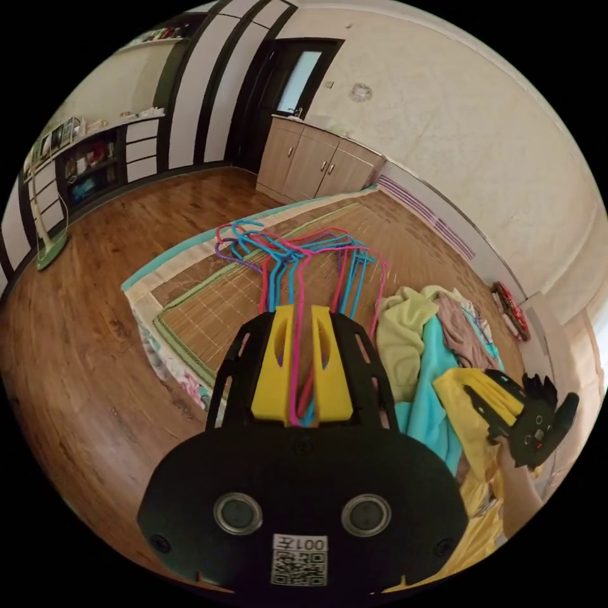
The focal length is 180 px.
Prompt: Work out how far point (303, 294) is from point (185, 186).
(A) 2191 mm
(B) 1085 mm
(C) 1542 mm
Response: (A) 2191 mm

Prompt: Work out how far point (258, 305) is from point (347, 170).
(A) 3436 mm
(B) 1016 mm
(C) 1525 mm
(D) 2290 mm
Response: (C) 1525 mm

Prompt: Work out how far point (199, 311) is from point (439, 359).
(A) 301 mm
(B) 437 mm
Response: (B) 437 mm

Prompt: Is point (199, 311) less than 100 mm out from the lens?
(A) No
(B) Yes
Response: (A) No

